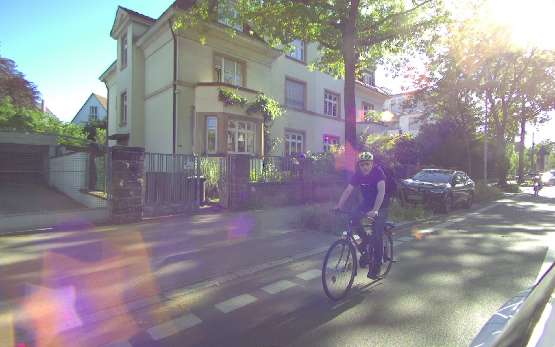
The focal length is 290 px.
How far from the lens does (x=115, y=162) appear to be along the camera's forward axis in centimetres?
687

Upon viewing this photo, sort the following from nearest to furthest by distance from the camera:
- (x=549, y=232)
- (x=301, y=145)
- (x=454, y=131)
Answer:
(x=549, y=232), (x=301, y=145), (x=454, y=131)

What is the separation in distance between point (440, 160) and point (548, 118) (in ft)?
51.3

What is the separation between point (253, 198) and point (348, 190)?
19.6 feet

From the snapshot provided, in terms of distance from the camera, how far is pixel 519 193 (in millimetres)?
19987

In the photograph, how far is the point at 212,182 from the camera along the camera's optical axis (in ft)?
38.8

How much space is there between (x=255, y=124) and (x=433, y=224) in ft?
31.0

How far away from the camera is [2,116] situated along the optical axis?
24107mm

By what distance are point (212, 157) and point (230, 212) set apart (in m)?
5.24

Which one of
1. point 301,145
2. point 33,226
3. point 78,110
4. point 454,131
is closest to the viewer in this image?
point 33,226

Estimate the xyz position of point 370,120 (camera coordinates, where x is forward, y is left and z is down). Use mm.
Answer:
(23004, -7721, -3846)

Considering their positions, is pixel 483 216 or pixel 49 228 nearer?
pixel 49 228

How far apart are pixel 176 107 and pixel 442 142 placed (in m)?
23.9

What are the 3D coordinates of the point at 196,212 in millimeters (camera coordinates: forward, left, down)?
(8445, 2287, 1212)

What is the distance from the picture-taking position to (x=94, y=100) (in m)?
53.1

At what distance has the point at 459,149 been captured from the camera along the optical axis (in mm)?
25843

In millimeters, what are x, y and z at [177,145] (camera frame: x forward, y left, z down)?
(13135, 4389, -1090)

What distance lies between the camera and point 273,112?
1540 centimetres

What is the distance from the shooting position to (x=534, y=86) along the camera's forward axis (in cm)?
2592

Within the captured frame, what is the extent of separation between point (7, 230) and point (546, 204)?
19171mm

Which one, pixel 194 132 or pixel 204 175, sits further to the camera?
pixel 194 132

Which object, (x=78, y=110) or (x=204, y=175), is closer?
(x=204, y=175)

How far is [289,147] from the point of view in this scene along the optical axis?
18.4m
